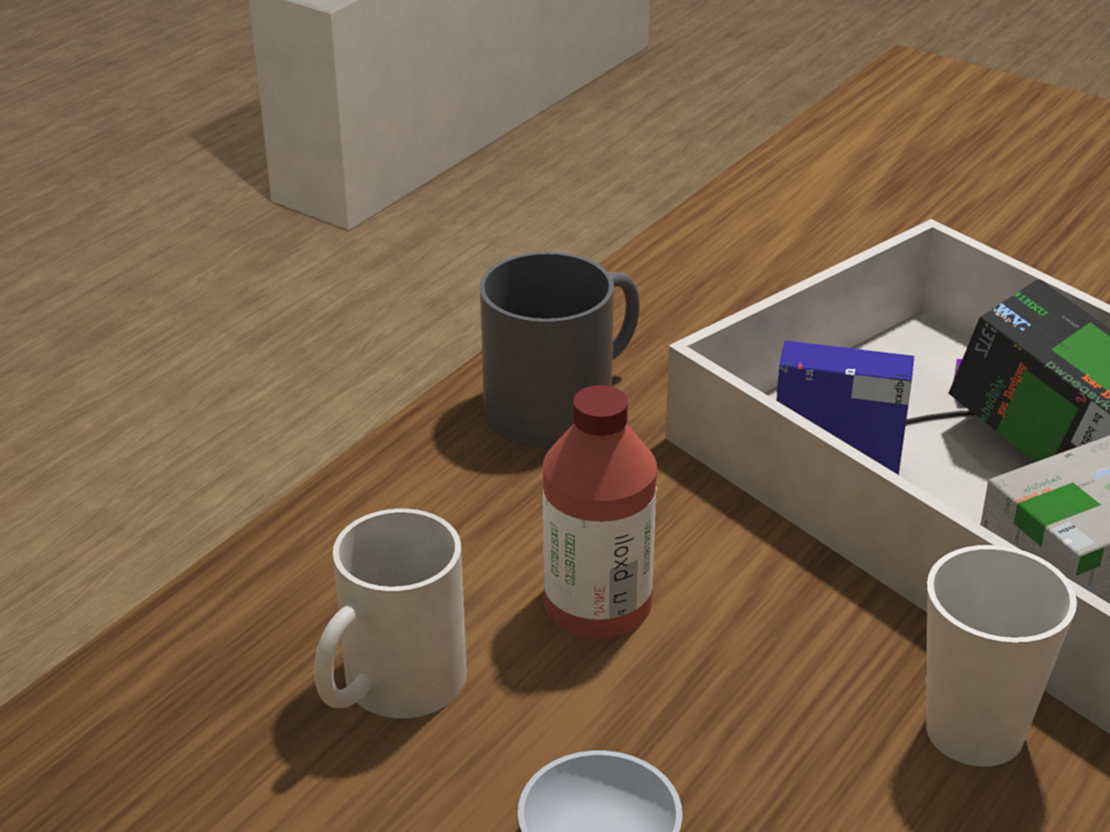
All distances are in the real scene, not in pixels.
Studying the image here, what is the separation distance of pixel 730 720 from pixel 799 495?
0.593ft

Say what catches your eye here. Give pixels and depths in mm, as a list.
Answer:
- mug (548,350): 1128 mm

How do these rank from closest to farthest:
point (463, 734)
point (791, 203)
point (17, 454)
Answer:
point (463, 734), point (791, 203), point (17, 454)

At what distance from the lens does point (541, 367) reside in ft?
3.72

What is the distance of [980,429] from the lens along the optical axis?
3.883ft

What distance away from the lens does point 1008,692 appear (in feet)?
2.94

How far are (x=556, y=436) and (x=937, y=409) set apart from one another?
265mm

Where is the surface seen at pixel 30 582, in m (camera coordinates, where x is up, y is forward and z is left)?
(-0.202, 2.116, 0.635)

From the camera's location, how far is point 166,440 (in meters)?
2.35

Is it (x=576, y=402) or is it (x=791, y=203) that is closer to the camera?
(x=576, y=402)

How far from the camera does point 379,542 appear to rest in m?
0.98

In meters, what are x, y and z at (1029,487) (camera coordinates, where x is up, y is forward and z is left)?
(-0.041, 1.009, -0.273)

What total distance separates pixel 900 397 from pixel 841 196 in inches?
15.76

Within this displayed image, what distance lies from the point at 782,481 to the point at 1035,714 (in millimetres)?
218

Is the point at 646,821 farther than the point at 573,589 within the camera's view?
No

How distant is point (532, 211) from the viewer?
286.6 cm

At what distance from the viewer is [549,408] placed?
1154 millimetres

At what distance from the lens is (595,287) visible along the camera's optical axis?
3.872ft
